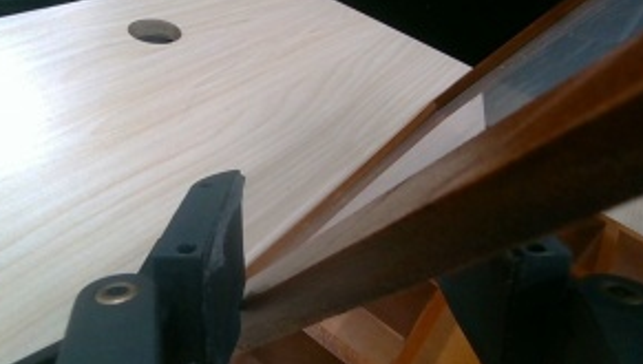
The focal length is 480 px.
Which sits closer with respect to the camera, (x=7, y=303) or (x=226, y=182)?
(x=226, y=182)

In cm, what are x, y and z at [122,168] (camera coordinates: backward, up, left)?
(-30.7, 0.9, 13.1)

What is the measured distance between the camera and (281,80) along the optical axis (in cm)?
43.5

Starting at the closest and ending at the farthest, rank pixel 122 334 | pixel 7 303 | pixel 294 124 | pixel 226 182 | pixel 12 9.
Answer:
1. pixel 122 334
2. pixel 226 182
3. pixel 7 303
4. pixel 294 124
5. pixel 12 9

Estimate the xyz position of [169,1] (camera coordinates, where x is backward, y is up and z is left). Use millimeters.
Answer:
(-501, 195, 164)

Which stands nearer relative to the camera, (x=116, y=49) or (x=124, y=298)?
(x=124, y=298)

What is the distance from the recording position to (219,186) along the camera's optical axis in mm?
97

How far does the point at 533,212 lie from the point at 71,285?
9.73 inches

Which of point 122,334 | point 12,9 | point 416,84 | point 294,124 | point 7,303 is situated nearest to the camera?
point 122,334

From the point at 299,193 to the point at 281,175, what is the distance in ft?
0.067

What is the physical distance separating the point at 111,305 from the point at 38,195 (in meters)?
0.252

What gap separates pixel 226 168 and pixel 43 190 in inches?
4.56

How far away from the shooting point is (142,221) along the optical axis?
0.279 m

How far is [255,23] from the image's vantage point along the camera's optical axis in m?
0.508

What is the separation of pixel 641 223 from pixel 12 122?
48.8 cm

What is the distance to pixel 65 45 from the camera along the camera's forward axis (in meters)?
0.395

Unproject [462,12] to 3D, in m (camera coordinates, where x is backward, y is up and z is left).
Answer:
(-1.040, 0.365, -0.302)

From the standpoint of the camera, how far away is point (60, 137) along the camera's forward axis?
313 millimetres

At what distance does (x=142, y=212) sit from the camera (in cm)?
28.5

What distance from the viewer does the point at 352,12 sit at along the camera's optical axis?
596 mm

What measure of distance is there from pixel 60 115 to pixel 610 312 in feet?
1.155

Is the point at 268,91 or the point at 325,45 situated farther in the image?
the point at 325,45

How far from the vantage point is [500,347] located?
0.075m
